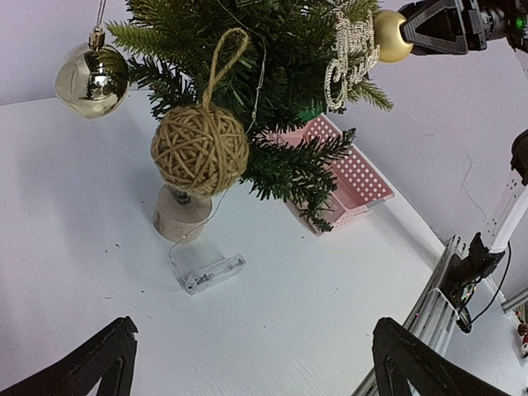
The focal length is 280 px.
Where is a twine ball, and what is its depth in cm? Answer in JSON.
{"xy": [200, 148], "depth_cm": 13.7}
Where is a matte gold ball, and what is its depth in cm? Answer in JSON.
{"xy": [394, 49], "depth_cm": 22.9}
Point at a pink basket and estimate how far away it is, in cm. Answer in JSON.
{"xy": [361, 189], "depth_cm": 61.1}
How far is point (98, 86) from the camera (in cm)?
15.7
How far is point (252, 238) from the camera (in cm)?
42.9
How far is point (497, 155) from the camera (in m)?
0.576
